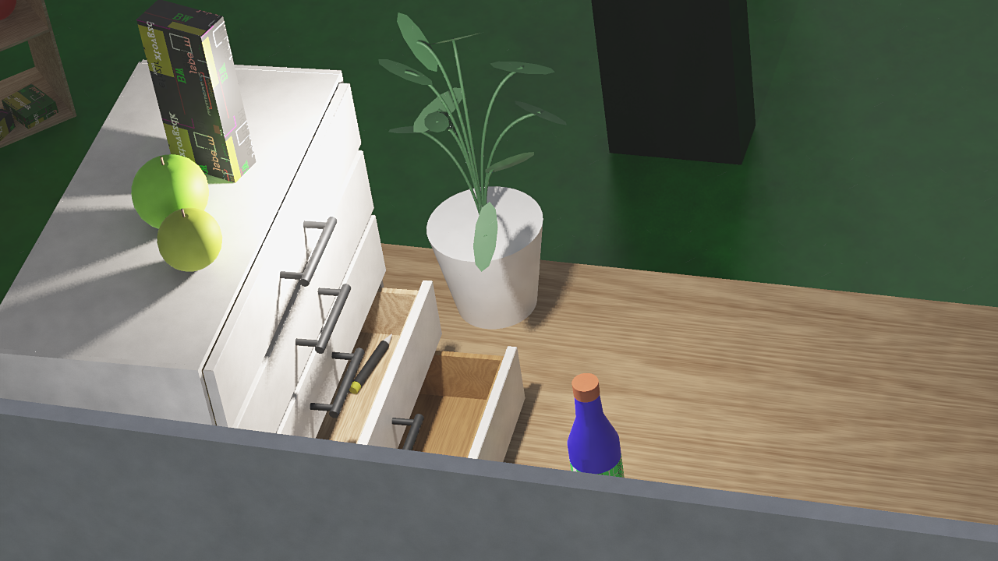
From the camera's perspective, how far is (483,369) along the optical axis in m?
3.279

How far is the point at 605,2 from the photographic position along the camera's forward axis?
4523 mm

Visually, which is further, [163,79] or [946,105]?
[946,105]

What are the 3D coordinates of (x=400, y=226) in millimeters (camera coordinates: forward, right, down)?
(4663, -172, -95)

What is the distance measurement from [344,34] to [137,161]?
7.201 feet

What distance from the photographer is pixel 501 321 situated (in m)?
3.414

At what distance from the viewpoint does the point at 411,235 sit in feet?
15.223

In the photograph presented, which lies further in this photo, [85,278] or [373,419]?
[373,419]

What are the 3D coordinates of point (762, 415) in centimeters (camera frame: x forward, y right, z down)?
(324.7, 32.0, 16.5)

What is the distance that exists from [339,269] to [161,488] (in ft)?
1.899

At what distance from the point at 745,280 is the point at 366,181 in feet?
4.741

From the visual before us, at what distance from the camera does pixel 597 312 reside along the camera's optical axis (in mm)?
3427

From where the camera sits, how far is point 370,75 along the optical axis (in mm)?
5012

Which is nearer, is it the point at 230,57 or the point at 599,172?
the point at 230,57

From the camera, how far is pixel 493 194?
134.66 inches

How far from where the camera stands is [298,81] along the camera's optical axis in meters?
3.037

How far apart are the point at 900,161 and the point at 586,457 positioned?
175.9 cm
